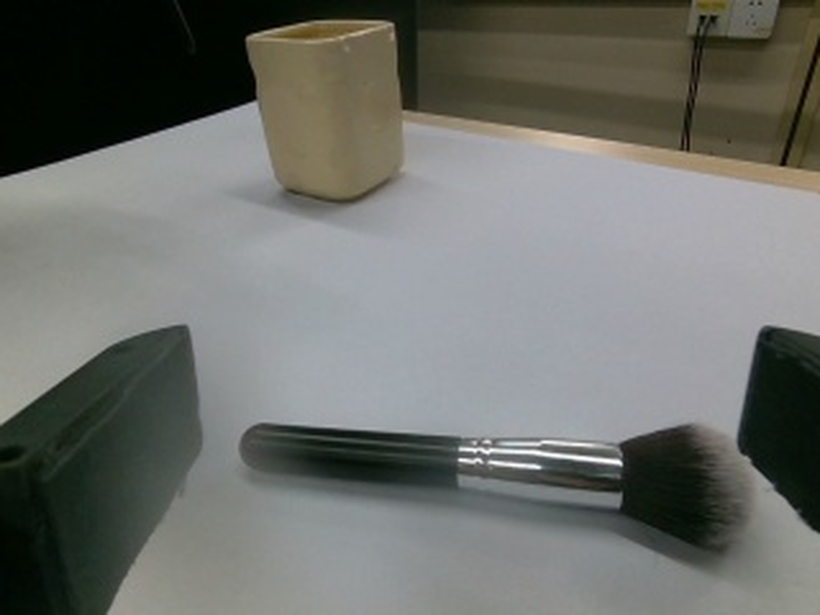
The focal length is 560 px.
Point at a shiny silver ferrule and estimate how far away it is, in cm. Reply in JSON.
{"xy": [552, 470], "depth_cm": 17.4}
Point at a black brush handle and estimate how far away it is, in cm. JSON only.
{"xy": [336, 454], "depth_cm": 18.9}
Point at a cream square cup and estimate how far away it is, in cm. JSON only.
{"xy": [324, 62], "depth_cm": 34.1}
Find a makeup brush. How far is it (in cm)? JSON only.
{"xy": [672, 475], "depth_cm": 16.1}
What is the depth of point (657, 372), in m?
0.228
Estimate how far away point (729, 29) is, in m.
1.211
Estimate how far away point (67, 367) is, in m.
0.261
